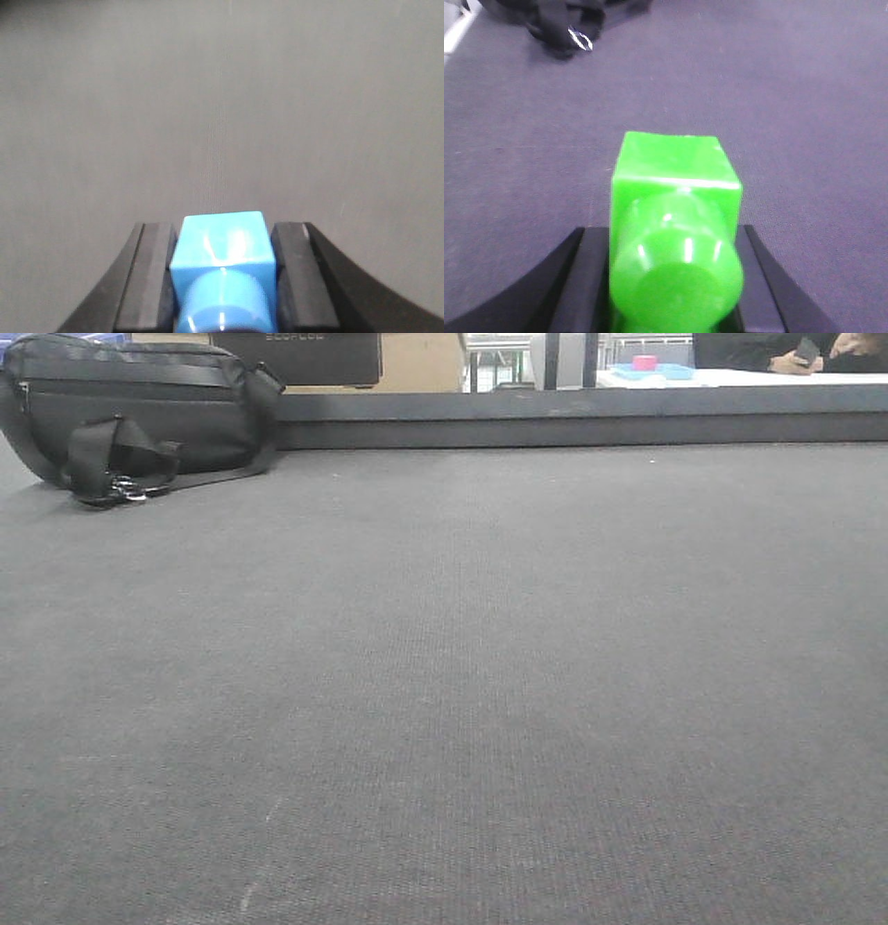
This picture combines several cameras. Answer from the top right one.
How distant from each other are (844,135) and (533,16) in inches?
17.56

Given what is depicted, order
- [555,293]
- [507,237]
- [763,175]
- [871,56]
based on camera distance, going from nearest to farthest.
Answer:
1. [555,293]
2. [507,237]
3. [763,175]
4. [871,56]

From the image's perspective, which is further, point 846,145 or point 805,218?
point 846,145

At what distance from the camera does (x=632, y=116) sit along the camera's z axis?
1.451 feet

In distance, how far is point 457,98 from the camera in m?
0.46

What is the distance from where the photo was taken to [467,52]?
0.54 metres

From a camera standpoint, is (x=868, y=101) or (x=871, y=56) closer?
(x=868, y=101)

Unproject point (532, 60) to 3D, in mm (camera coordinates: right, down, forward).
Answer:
(-191, -138, 525)

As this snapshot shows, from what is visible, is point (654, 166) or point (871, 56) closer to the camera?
point (654, 166)

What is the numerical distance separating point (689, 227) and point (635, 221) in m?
0.01

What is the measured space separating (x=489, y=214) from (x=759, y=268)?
12.47 inches

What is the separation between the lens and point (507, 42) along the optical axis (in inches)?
22.10

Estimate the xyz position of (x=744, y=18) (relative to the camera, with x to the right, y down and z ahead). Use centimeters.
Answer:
(16.4, -25.0, 64.8)

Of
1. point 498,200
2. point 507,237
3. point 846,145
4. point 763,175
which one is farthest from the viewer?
point 846,145

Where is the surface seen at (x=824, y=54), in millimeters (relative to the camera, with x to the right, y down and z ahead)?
(273, -157, 566)

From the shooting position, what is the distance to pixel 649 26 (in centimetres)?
61.3

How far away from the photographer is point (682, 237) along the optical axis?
2.94 inches

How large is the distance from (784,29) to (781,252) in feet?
1.49

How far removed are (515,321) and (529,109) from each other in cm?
41.6

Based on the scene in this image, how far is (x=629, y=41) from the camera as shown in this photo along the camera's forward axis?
1.873 feet

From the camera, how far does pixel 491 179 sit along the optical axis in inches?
14.52

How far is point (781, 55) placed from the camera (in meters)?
0.56

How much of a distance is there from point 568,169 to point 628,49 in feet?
0.84
